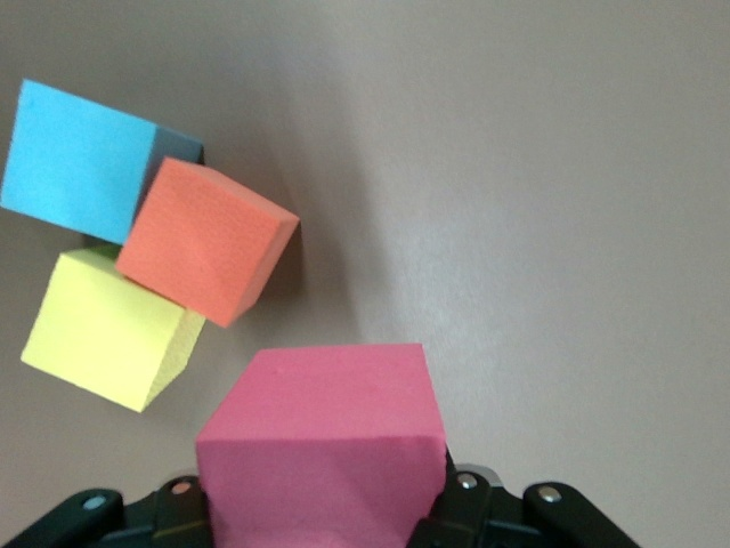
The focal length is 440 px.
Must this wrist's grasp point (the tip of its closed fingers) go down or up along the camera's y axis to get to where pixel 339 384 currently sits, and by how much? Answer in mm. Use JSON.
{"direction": "up", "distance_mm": 28}

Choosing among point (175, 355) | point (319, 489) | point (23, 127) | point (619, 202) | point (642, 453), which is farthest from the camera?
point (642, 453)

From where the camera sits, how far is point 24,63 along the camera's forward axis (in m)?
0.24

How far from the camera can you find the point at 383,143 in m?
0.26

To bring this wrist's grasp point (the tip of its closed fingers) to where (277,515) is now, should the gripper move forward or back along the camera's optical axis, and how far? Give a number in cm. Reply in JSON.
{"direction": "back", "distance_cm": 5.9}

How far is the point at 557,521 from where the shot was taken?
95mm

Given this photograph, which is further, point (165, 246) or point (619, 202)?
point (619, 202)

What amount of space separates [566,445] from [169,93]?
12.89 inches

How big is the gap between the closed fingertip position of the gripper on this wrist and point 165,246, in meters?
0.12

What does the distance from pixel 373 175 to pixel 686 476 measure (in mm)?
288

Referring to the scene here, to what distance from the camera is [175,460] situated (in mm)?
285

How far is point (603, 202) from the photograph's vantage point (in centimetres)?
26.4

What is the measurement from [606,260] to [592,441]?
12.0 cm

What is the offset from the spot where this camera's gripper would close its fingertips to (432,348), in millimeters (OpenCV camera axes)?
(51, -14, 112)

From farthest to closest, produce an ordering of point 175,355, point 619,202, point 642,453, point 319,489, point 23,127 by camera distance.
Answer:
1. point 642,453
2. point 619,202
3. point 175,355
4. point 23,127
5. point 319,489

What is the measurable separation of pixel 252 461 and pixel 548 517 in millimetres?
67

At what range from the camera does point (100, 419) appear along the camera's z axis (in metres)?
0.28

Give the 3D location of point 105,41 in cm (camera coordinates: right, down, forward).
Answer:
(-14.6, -13.0, 24.3)

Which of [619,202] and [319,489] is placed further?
[619,202]

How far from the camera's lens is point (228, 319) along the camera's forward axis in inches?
8.31

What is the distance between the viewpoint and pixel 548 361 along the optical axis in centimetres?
27.9

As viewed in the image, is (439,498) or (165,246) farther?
(165,246)

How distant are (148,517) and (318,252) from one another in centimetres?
17.5

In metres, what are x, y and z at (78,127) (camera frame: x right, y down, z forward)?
(-0.129, -0.066, 0.195)

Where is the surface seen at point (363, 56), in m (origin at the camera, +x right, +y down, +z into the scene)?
(-0.003, -0.124, 0.248)

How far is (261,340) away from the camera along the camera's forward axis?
0.27m

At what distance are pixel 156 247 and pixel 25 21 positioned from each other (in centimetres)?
15.9
